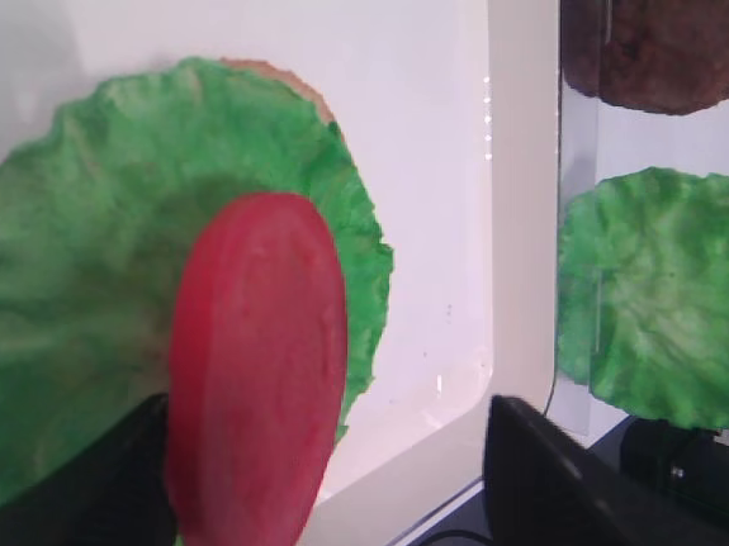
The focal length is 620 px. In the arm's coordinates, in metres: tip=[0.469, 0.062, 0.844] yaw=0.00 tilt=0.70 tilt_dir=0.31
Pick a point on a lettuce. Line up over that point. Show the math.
Lettuce: pixel (51, 330)
Where the gripper would land: (302, 401)
Offset right in the picture: about -0.039 m
Offset up in the picture: about 0.016 m
Picture right, in the arm's axes = (cos(yaw), sin(yaw)) = (cos(0.00), sin(0.00)) = (1.000, 0.000)
Picture up, in the arm's axes = (-sin(yaw), cos(yaw)) = (0.000, 1.000)
Move = offset right * picture right + offset up * picture up = -0.039 * (1.000, 0.000) + 0.016 * (0.000, 1.000) = (-0.039, 0.016) m
Target = tip + move = (0.469, 0.062) + (-0.039, 0.016) = (0.430, 0.078) m
Length of the move = sqrt((-0.039)^2 + 0.016^2) = 0.042 m
Lined up before moving (within 0.02 m)? 0.042 >= 0.02, so no
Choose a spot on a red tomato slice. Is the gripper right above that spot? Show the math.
Red tomato slice: pixel (258, 381)
Where the gripper would land: (302, 401)
Offset right in the picture: about -0.014 m
Offset up in the picture: about 0.009 m
Picture right, in the arm's axes = (cos(yaw), sin(yaw)) = (cos(0.00), sin(0.00)) = (1.000, 0.000)
Picture up, in the arm's axes = (-sin(yaw), cos(yaw)) = (0.000, 1.000)
Move = offset right * picture right + offset up * picture up = -0.014 * (1.000, 0.000) + 0.009 * (0.000, 1.000) = (-0.014, 0.009) m
Target = tip + move = (0.469, 0.062) + (-0.014, 0.009) = (0.455, 0.071) m
Length of the move = sqrt((-0.014)^2 + 0.009^2) = 0.017 m
Lined up (within 0.02 m)? 0.017 < 0.02, so yes
